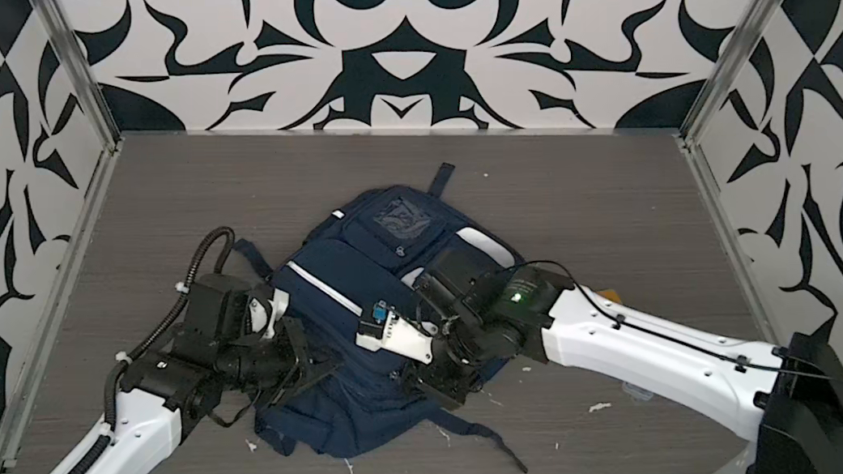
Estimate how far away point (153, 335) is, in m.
0.642
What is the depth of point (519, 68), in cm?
118.3
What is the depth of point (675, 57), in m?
1.161
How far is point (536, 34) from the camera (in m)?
1.118
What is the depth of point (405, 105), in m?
1.251
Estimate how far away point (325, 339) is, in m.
0.796
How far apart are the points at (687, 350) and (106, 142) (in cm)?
115.2
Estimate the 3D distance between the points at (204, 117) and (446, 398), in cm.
82.1
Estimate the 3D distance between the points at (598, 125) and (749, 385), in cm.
90.6
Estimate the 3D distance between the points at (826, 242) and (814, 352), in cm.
57.8
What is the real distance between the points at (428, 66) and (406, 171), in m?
0.206
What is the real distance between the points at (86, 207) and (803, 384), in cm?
116.1
